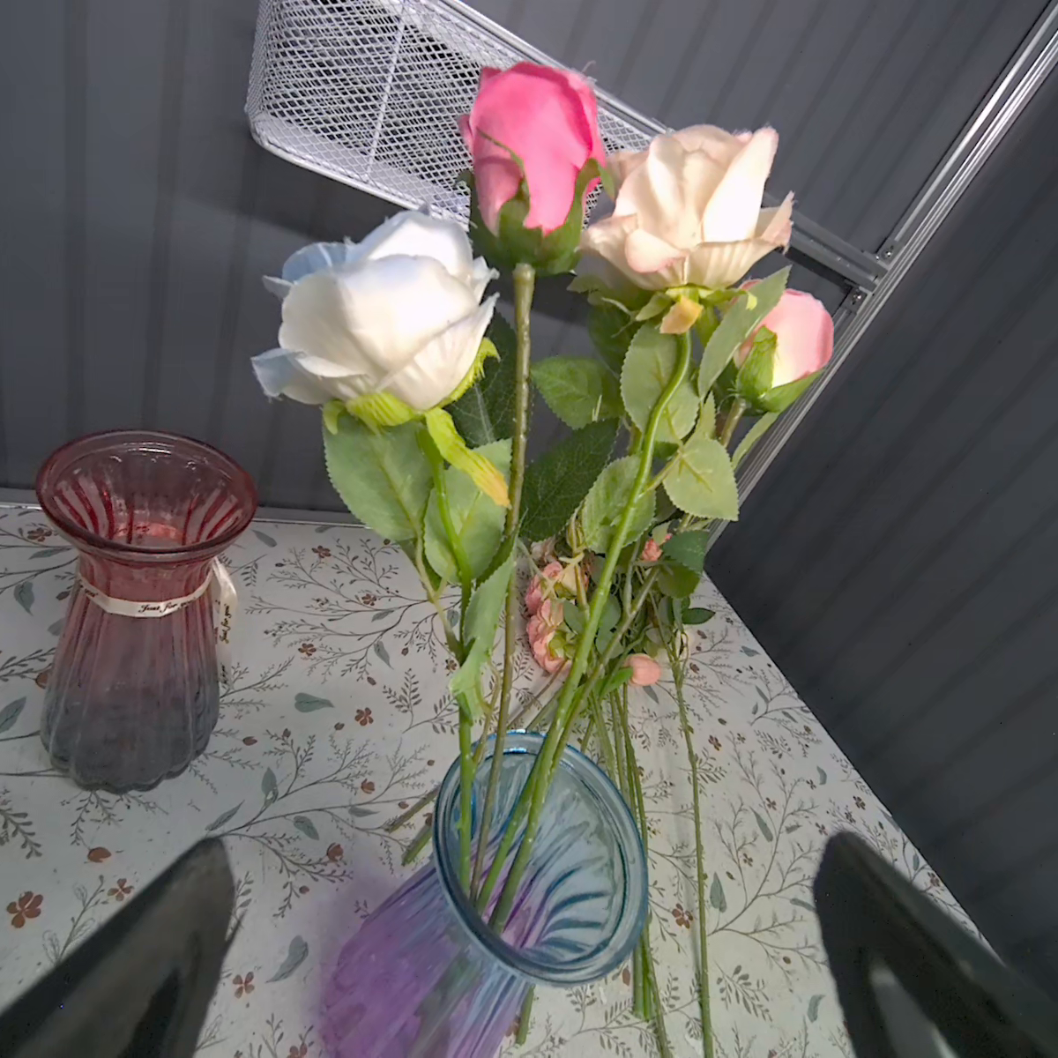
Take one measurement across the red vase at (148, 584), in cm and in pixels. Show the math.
Real span ≈ 21.9 cm
Edges: (145, 431), (152, 786)
Span in the image = sqrt((152 - 145)^2 + (786 - 431)^2) = 355 px
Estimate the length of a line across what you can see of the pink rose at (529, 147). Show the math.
Real span ≈ 4.4 cm
Edges: (472, 158), (599, 134)
Span in the image = sqrt((599 - 472)^2 + (158 - 134)^2) = 129 px
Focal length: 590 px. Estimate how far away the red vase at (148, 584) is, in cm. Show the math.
Depth = focal length * real span / span in the image = 590 * 21.9 / 355 = 36.4 cm
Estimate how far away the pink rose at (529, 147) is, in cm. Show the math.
Depth = focal length * real span / span in the image = 590 * 4.4 / 129 = 20.1 cm
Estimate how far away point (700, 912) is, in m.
0.51
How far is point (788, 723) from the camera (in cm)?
76.3
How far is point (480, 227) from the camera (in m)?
0.20
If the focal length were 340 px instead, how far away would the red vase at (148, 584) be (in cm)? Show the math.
Depth = focal length * real span / span in the image = 340 * 21.9 / 355 = 21.0 cm
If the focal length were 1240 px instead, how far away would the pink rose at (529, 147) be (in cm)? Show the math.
Depth = focal length * real span / span in the image = 1240 * 4.4 / 129 = 42.3 cm
